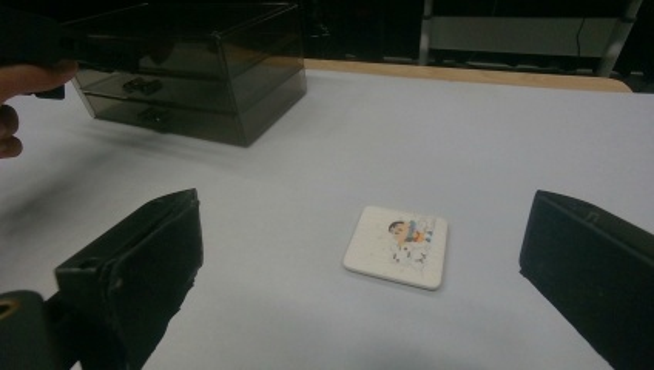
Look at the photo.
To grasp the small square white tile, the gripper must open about 5.8 cm.
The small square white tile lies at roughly 21.1 cm from the camera.
